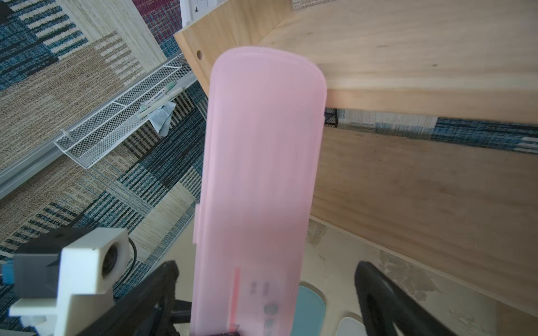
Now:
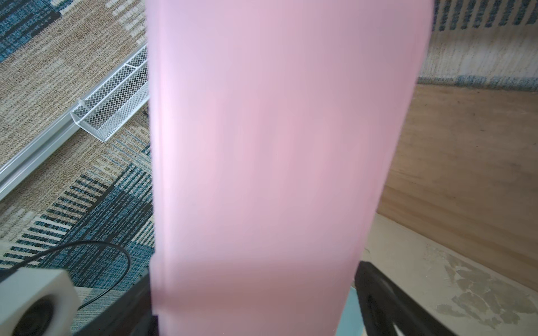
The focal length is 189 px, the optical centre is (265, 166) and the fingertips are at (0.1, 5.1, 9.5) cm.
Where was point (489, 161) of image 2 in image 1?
[383, 179]
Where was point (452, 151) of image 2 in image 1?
[364, 174]
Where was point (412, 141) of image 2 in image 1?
[340, 168]
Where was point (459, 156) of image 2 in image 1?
[367, 177]
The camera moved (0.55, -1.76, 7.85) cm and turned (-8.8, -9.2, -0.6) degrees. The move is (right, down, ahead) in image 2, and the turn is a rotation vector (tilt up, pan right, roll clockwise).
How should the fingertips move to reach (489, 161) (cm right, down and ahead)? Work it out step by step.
Match in image 1: (383, 179)
Lens distortion: small
Without the rotation = (383, 179) rotated by (8.8, 9.2, 0.6) degrees = (430, 151)
Parallax in x = 430 - 489 = -59 px
Pixels from centre = 430 - 265 = 165 px
Depth = (focal length * move right - pixels from centre * move ahead) / parallax = (189 * 0.55 - 165 * 7.85) / (-59) = (103.95 - 1295.25) / (-59) = -1191.3 / (-59) = 20.2 cm
Right of the camera = (x - centre x) * depth / focal length = (489 - 265) * 20.2 / 189 = 23.9 cm
Down from the camera = (y - centre y) * depth / focal length = (161 - 166) * 20.2 / 189 = -0.5 cm
From the fingertips = (right, down, depth) - fingertips = (23.9, -0.5, 20.2) - (0.1, 5.1, 9.5) = (23.8, -5.6, 10.7) cm
Between the fingers? no
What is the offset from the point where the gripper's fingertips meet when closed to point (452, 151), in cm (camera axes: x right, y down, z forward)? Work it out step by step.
Match in image 1: (364, 174)
Lens distortion: small
Without the rotation = (364, 174) rotated by (8.8, 9.2, 0.6) degrees = (407, 145)
Parallax in x = 407 - 452 = -45 px
Pixels from centre = 407 - 265 = 142 px
Depth = (focal length * move right - pixels from centre * move ahead) / parallax = (189 * 0.55 - 142 * 7.85) / (-45) = (103.95 - 1114.7) / (-45) = -1010.75 / (-45) = 22.5 cm
Right of the camera ≈ 22.3 cm
Down from the camera ≈ -1.6 cm
From the fingertips = (right, down, depth) - fingertips = (22.3, -1.6, 22.5) - (0.1, 5.1, 9.5) = (22.2, -6.7, 13.0) cm
Between the fingers? no
